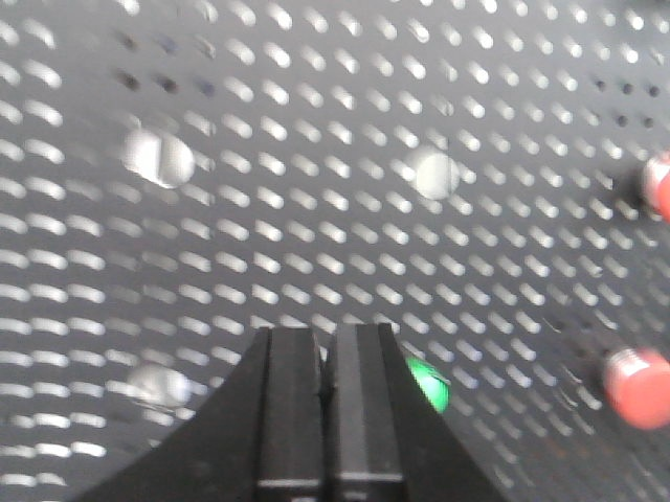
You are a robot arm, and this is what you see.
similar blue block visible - no
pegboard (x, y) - (314,126)
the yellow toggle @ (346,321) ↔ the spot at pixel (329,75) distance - no yellow toggle visible
